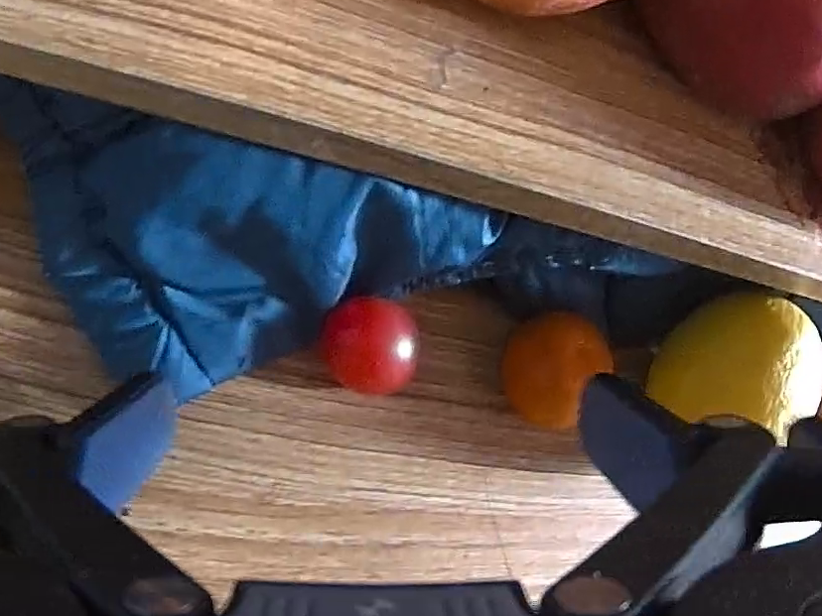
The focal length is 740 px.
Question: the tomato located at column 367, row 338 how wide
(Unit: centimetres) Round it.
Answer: 2cm

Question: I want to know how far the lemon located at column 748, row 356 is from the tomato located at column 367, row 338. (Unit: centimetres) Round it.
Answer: 11cm

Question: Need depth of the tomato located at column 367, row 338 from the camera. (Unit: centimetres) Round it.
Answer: 17cm

